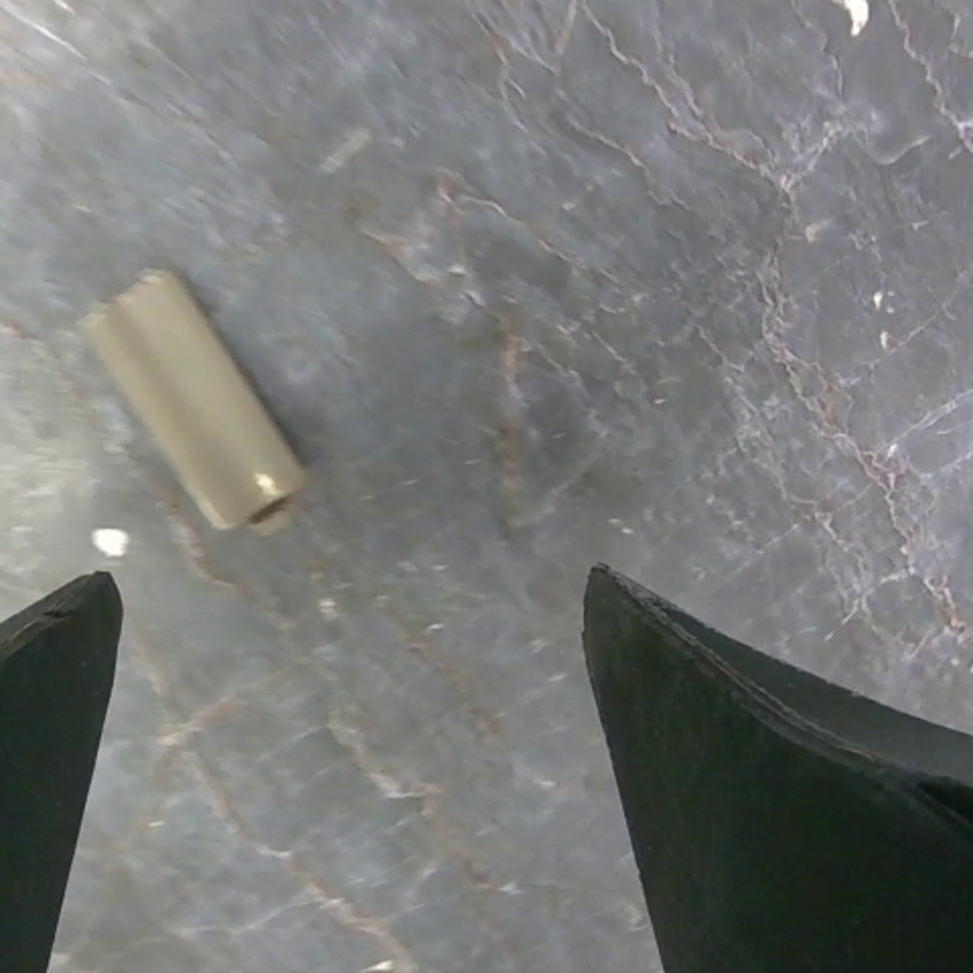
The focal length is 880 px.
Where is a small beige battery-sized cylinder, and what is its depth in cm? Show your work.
Location: (195, 400)
Opposite edges: (122, 292), (266, 516)
Apparent span = sqrt((266 - 122)^2 + (516 - 292)^2) = 266 px
Actual span: about 5.8 cm
Distance = focal length * actual span / apparent span = 880 * 5.8 / 266 = 19.2 cm
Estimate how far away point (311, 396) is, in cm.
20.1
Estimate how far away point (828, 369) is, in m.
0.216
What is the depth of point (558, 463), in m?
0.215
